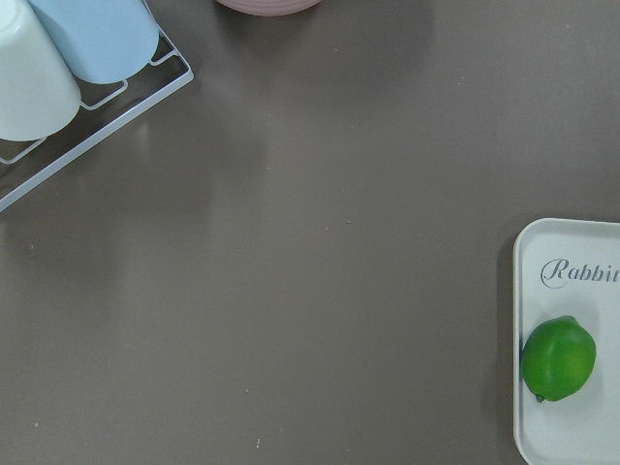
What's the minimum gripper opening that fits around the green lime (cm)? A rough figure will do. Answer: 7 cm
how far away is the green lime from the camera in this shot
I need it in cm. A rough figure will do. Answer: 35 cm
